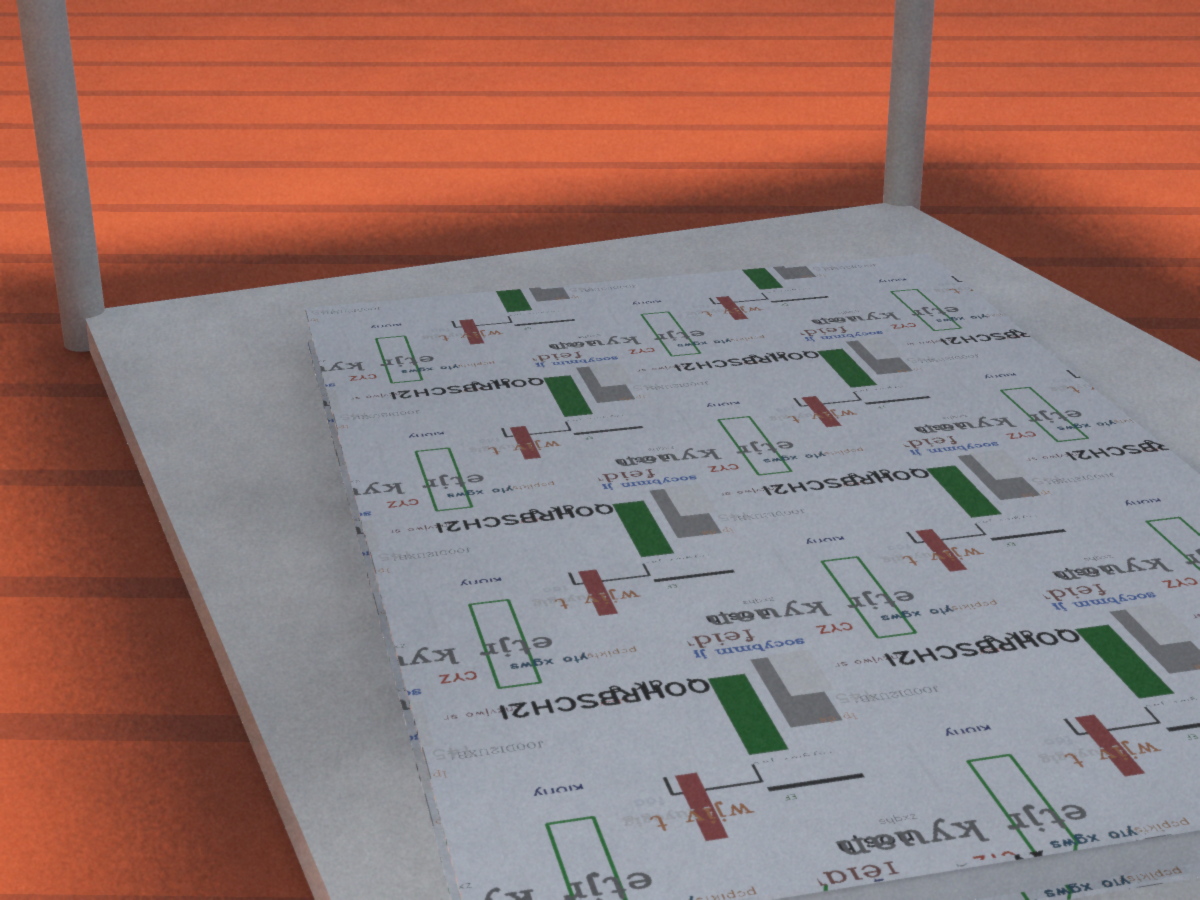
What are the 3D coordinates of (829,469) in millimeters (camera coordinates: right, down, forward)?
(46, 4, 371)

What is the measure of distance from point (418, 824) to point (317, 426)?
0.152m

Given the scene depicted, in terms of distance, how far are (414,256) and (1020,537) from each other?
25.8cm

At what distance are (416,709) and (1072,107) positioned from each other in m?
0.494

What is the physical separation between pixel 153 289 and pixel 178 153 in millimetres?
142

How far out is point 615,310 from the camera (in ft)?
1.489

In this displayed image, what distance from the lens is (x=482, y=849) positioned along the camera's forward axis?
260 millimetres

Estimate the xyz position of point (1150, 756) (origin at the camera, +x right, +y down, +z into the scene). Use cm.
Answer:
(8.4, 4.7, 28.0)

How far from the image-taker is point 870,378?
0.414 meters

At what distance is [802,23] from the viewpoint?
844mm

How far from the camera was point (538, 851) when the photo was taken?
25.9 centimetres

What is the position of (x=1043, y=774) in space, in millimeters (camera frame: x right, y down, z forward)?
(66, 49, 276)

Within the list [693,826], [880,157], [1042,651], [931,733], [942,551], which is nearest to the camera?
[693,826]

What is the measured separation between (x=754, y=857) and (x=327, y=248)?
340 mm

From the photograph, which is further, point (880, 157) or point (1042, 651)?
point (880, 157)

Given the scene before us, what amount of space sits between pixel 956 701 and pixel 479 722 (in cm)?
7.6

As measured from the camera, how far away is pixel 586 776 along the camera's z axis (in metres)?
0.276

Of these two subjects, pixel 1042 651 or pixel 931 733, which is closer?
pixel 931 733

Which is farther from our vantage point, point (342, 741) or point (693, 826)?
point (342, 741)

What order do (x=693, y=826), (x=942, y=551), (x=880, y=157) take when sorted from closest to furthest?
(x=693, y=826) → (x=942, y=551) → (x=880, y=157)

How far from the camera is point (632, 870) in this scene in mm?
255

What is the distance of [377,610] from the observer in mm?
338

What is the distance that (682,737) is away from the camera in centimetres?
28.5
